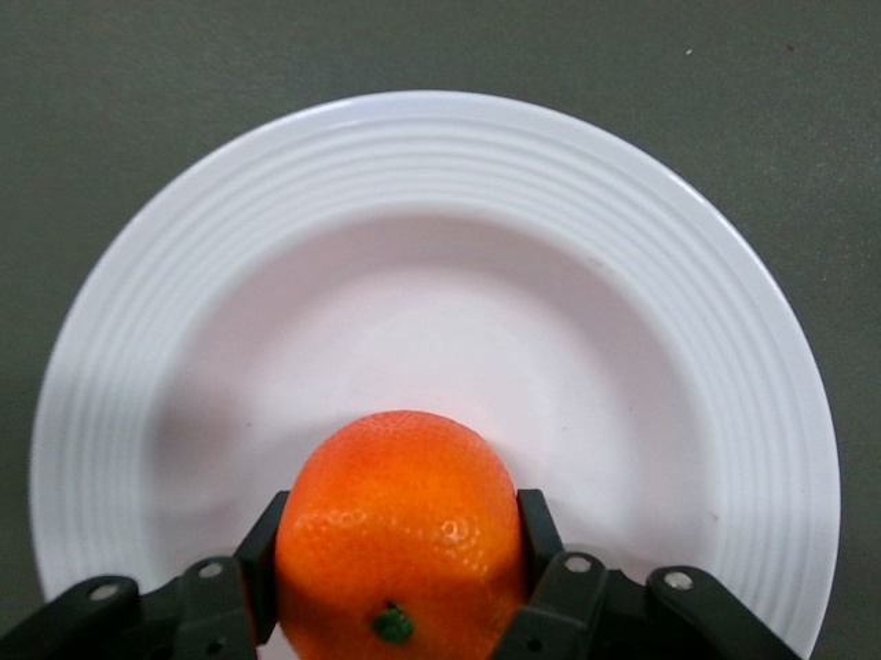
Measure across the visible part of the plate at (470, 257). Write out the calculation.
Actual size: about 20.9 cm
Edge pixels: (62, 329), (821, 389)
Size in pixels = sqrt((821 - 62)^2 + (389 - 329)^2) = 761 px
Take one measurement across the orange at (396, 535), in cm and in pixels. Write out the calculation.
Actual size: about 5.7 cm
Edge pixels: (278, 535), (519, 535)
Size in pixels = 519 - 278 = 241 px
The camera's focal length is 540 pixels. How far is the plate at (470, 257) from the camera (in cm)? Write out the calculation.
Distance = focal length * actual size / size in pixels = 540 * 20.9 / 761 = 14.8 cm
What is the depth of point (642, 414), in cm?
16.0
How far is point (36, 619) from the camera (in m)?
0.097
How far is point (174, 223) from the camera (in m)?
0.149
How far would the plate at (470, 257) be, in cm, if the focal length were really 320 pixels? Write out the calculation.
Distance = focal length * actual size / size in pixels = 320 * 20.9 / 761 = 8.8 cm
